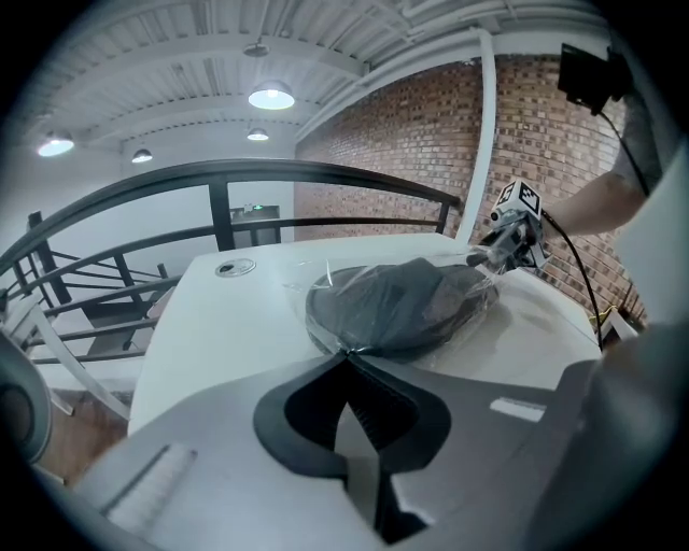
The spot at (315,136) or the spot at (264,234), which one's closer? the spot at (315,136)
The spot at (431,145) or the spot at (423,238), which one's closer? the spot at (423,238)
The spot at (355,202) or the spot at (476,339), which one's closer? the spot at (476,339)
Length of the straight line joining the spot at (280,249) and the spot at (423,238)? about 44.5 centimetres
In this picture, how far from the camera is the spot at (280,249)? about 31.8 centimetres
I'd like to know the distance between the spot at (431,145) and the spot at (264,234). about 559.3 centimetres
